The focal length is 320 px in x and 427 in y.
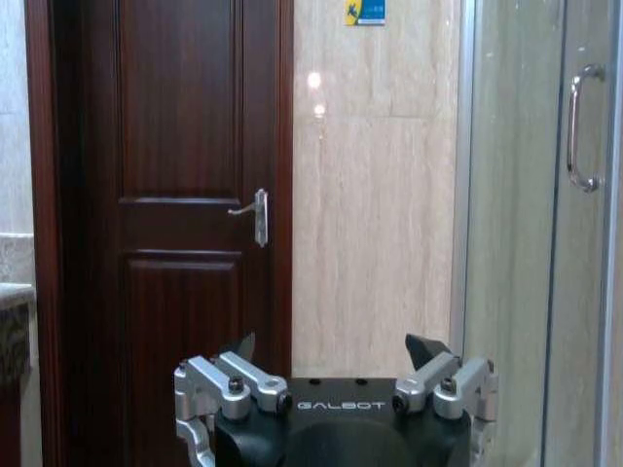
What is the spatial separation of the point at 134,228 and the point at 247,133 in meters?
0.47

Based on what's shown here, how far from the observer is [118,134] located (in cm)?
107.5

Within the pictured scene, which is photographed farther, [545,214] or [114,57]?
[114,57]

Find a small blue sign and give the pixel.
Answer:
(364,11)

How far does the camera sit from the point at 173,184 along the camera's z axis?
1082mm

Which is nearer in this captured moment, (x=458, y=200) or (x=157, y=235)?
(x=458, y=200)

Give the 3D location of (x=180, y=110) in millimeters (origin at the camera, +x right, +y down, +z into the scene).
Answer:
(-461, -330, 1070)

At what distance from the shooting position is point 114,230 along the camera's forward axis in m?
1.09

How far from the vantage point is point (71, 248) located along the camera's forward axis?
1033 mm

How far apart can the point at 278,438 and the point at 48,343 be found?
1.25 meters

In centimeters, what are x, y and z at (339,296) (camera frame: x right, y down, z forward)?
(7.4, 13.4, 98.8)

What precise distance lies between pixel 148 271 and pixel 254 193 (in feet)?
1.41

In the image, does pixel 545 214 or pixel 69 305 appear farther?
pixel 69 305

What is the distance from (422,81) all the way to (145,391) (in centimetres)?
122.3

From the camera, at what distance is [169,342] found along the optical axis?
1.11 metres

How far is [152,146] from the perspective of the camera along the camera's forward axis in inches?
42.40

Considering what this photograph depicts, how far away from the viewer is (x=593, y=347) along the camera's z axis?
1.728 ft

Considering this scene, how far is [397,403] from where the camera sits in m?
0.13

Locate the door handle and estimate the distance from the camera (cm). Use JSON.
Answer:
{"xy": [257, 214], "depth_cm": 107.0}
